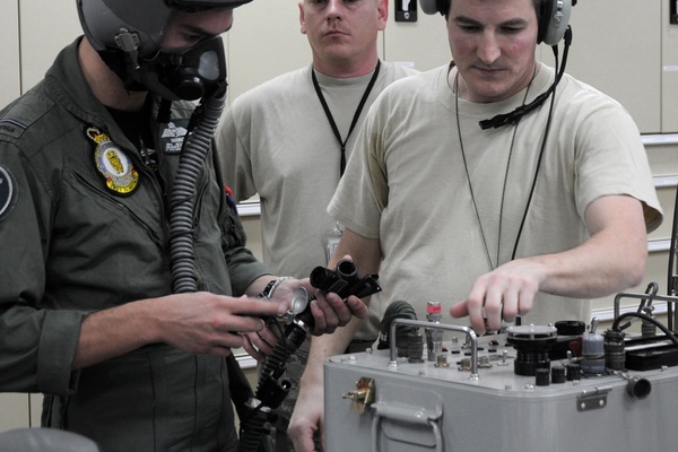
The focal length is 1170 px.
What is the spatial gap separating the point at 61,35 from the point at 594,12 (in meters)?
1.82

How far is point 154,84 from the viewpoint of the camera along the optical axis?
4.96ft

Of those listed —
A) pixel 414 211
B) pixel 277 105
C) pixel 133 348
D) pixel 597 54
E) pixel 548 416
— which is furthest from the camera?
pixel 597 54

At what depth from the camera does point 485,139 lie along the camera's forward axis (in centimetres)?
174

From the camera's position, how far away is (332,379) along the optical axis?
4.71 ft

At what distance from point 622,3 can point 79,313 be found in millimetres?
2963

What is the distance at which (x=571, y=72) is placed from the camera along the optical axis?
13.0 ft

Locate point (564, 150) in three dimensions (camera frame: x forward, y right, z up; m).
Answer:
(1.69, 0.32, 0.11)

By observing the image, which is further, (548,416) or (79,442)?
(548,416)

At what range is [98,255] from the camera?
1547 mm

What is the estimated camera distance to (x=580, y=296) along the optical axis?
1.53m

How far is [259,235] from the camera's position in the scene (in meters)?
3.46

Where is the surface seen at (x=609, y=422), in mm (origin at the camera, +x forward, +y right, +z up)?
(1305, 297, -215)

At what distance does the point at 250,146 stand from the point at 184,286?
55.6 inches

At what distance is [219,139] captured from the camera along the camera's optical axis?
3.01m

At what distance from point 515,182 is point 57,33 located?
5.90 feet

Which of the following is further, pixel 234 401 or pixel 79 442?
pixel 234 401

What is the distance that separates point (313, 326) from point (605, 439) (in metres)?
0.46

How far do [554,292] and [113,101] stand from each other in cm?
65

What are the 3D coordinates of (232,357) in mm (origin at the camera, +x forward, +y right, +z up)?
(1762, -160, -197)

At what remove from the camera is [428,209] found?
1.75 meters

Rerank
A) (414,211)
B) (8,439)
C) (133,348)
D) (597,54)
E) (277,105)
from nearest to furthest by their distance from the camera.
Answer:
(8,439)
(133,348)
(414,211)
(277,105)
(597,54)

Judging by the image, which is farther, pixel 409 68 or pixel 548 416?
pixel 409 68
